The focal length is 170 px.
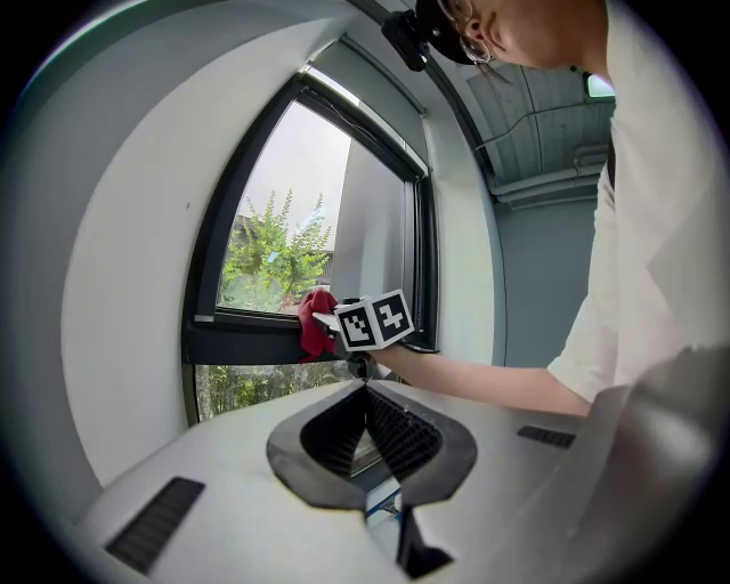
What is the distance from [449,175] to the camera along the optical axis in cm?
69.7

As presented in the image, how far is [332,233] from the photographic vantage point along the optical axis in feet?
1.775

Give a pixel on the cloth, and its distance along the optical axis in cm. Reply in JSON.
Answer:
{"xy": [310, 324], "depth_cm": 33.7}

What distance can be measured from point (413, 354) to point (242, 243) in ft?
1.380

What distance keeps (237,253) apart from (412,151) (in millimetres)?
846

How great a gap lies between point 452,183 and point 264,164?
0.791 meters

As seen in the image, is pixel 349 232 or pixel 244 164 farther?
pixel 349 232

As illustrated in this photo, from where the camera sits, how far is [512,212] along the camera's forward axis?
140.7cm

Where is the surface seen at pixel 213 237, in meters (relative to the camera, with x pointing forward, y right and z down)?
(0.230, -0.252, -0.097)

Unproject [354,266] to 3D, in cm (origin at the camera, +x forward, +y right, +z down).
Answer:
(61.5, -3.1, -10.4)

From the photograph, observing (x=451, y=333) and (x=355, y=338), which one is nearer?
(x=355, y=338)

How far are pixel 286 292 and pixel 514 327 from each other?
5.766ft

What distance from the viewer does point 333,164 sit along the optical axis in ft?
1.737

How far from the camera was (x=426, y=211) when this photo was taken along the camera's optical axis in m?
0.741

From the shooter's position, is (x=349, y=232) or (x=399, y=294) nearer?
(x=399, y=294)

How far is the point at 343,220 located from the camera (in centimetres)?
57.7

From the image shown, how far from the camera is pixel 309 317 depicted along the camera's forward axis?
1.113ft

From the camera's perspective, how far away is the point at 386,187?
75.5 cm
